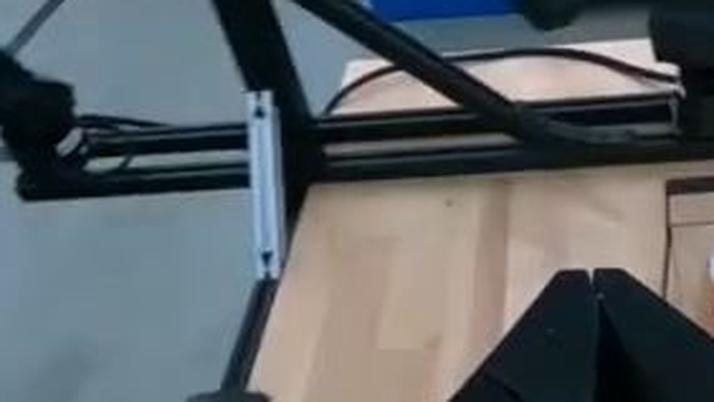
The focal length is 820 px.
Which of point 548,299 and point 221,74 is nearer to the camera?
point 548,299

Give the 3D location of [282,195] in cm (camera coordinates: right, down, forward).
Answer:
(-6.0, -0.5, 71.9)

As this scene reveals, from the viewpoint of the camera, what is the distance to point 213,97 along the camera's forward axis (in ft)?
8.521

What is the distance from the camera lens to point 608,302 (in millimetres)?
89

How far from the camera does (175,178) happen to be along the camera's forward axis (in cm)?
81.1

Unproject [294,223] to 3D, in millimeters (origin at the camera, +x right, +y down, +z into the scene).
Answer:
(-51, 19, 744)

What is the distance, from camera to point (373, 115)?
79.9 cm

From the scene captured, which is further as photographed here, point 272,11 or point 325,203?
point 325,203

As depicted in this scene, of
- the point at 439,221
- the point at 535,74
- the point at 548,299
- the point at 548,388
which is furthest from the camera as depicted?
the point at 535,74

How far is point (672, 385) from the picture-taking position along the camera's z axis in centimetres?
6.8

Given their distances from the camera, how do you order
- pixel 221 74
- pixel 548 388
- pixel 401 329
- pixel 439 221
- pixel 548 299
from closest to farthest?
pixel 548 388, pixel 548 299, pixel 401 329, pixel 439 221, pixel 221 74

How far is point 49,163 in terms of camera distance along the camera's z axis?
0.829 metres

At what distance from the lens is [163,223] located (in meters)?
2.234

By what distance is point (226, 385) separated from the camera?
0.635 metres

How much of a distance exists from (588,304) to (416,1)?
240.5 centimetres

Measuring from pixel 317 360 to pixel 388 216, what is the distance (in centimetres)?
15.1

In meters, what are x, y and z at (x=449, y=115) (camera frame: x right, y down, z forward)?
(0.090, -0.082, 0.772)

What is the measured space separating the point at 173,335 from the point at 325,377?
4.536ft

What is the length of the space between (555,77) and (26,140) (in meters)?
0.496

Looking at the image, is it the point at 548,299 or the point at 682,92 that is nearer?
the point at 548,299

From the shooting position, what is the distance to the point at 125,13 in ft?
10.218

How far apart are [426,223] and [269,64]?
0.607 ft

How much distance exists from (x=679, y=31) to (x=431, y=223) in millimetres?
262
